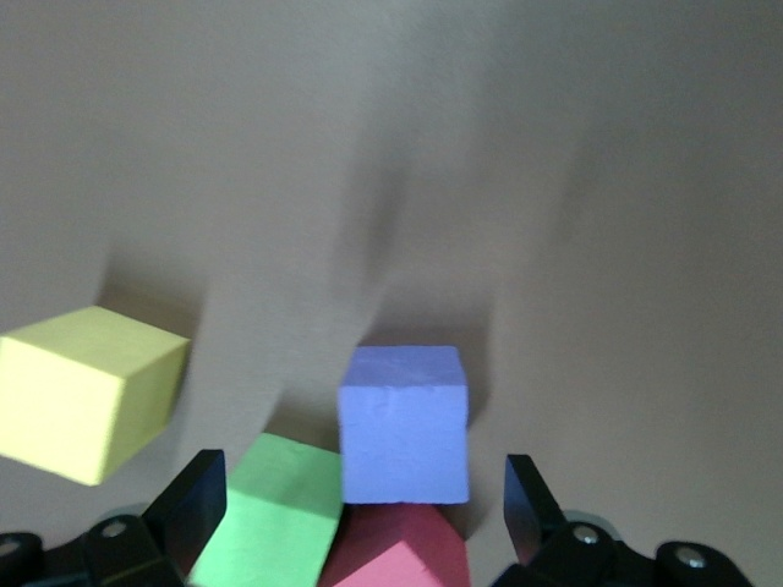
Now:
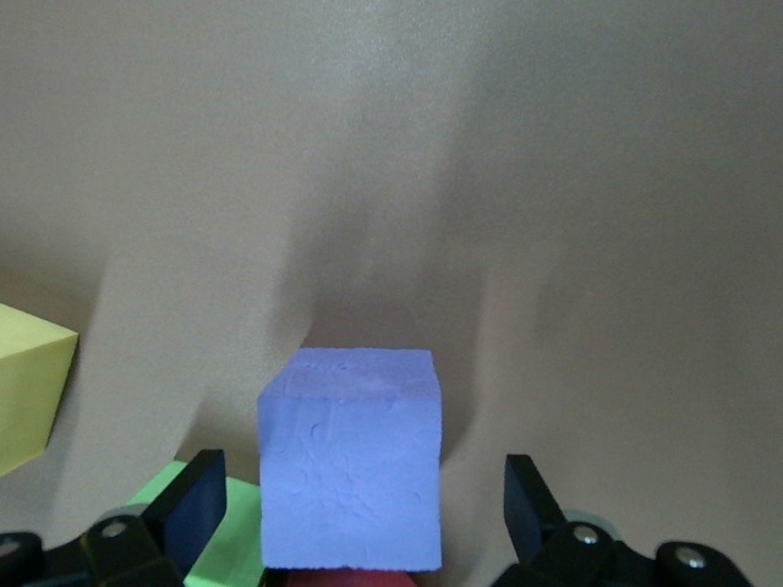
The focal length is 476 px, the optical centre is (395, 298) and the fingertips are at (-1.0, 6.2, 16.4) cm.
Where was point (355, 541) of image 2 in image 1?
[408, 483]
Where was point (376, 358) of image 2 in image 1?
[416, 354]
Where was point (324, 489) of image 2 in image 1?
[386, 449]
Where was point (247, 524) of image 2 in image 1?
[325, 476]
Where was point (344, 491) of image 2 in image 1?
[399, 449]
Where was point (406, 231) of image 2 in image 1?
[435, 257]
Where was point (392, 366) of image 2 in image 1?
[429, 360]
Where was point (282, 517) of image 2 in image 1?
[356, 469]
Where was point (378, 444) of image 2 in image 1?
[422, 417]
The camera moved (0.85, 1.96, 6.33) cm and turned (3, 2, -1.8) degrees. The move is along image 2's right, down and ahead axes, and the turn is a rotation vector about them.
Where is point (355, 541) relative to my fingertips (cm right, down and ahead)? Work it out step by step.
In image 1: (408, 483)
Lens distortion: small
With the camera's turn undone = (408, 483) rotated by (-3, -2, 1.8) degrees = (385, 512)
Disparity in x = 385 - 355 = 30 px
Pixels from centre = 385 - 395 = -10 px
Depth = (focal length × move right - pixels from centre × move ahead) / disparity = (476 × 0.85 - (-10) × 6.33) / 30 = (404.6 - (-63.3)) / 30 = 467.9 / 30 = 15.6 cm
Right of the camera = (x - centre x) × depth / focal length = (355 - 395) × 15.6 / 476 = -1.3 cm
Down from the camera = (y - centre y) × depth / focal length = (541 - 298) × 15.6 / 476 = 8.0 cm
From the fingertips = (right, down, depth) - fingertips = (-1.3, 8.0, 15.6) - (-1.0, 6.2, 16.4) = (-0.3, 1.8, -0.8) cm
Between the fingers? maybe
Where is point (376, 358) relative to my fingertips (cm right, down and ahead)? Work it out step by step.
In image 1: (416, 354)
Lens distortion: small
With the camera's turn undone = (416, 354) rotated by (-3, -2, 1.8) degrees = (397, 380)
Disparity in y = 380 - 358 = 22 px
Pixels from centre = 380 - 298 = 82 px
Depth = (focal length × move down - pixels from centre × move ahead) / disparity = (476 × 1.96 - 82 × 6.33) / 22 = (932.96 - 519.06) / 22 = 413.9 / 22 = 18.8 cm
Right of the camera = (x - centre x) × depth / focal length = (376 - 395) × 18.8 / 476 = -0.8 cm
Down from the camera = (y - centre y) × depth / focal length = (358 - 298) × 18.8 / 476 = 2.4 cm
From the fingertips = (right, down, depth) - fingertips = (-0.8, 2.4, 18.8) - (-1.0, 6.2, 16.4) = (0.2, -3.8, 2.4) cm
Between the fingers? no
